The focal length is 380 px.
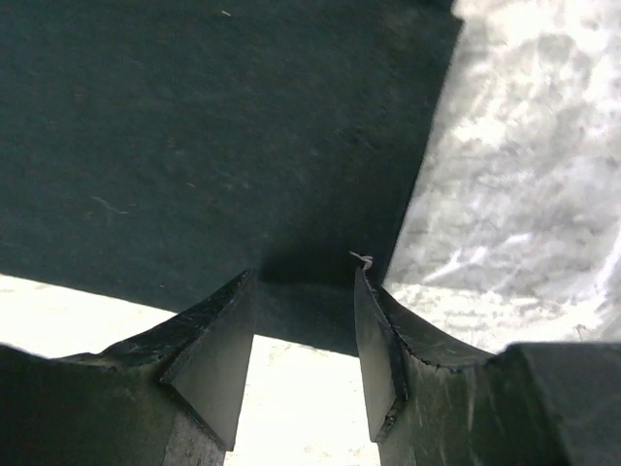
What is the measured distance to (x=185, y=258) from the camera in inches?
6.46

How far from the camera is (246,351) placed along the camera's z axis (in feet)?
0.416

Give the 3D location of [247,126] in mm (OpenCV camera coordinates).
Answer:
(-24, -35, 128)

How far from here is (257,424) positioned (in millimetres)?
229

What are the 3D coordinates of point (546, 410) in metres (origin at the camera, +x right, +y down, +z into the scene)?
(0.018, 0.014, 0.030)

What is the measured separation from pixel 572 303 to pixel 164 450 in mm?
150

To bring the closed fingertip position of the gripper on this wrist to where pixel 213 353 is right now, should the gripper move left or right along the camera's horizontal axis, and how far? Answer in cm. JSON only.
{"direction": "left", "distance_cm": 1.9}

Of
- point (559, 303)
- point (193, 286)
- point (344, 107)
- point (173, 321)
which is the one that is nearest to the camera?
point (173, 321)

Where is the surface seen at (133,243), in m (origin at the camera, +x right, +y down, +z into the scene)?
(-0.080, 0.005, 0.164)

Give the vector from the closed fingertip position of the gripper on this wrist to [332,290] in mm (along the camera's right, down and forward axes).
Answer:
(11, 7, 12)

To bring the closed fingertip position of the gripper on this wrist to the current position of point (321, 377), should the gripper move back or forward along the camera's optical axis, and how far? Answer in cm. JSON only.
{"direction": "forward", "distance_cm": 4.6}

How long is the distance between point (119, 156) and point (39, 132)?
0.102ft

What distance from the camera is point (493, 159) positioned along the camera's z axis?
12.3cm

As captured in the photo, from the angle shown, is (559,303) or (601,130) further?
(559,303)

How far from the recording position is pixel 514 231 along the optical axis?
0.135 meters

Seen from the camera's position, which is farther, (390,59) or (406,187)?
(406,187)

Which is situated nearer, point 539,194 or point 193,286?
point 539,194

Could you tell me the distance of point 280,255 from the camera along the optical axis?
155 millimetres

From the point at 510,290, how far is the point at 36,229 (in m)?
0.203

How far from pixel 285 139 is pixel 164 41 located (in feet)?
0.154

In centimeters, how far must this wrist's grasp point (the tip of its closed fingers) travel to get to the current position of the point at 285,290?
2.0

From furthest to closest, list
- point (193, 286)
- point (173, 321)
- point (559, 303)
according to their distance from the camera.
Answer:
point (193, 286), point (559, 303), point (173, 321)

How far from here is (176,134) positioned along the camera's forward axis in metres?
0.133

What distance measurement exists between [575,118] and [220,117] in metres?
0.110

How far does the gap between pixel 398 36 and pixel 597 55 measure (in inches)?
2.14

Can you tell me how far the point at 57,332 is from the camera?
211 mm

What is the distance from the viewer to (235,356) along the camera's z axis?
4.35 inches
